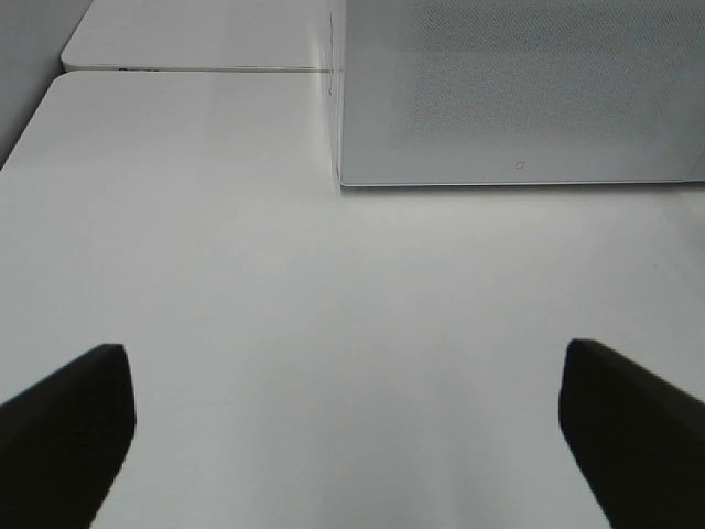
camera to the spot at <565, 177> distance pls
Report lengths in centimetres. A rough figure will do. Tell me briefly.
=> 51 cm.
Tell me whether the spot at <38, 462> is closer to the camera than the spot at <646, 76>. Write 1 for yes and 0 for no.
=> 1
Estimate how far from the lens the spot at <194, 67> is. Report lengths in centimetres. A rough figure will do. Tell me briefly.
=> Estimated at 67 cm.
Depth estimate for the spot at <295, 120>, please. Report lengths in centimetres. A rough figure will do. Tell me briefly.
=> 60 cm, roughly.
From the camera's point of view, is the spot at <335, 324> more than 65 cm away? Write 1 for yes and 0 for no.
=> 0
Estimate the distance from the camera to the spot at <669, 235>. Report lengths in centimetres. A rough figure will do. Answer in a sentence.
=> Its depth is about 48 cm.
